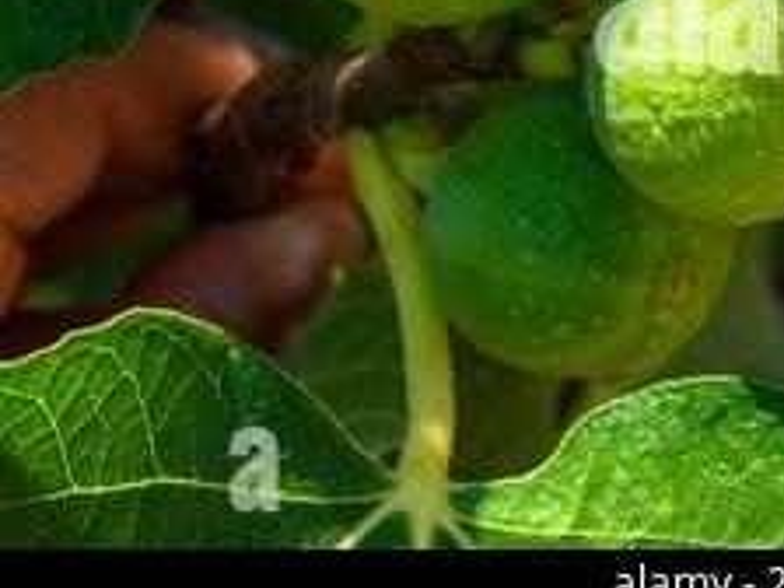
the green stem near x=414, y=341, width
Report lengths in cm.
About 0.5 cm across.
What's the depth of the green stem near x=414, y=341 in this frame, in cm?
Looks like 46.0 cm.
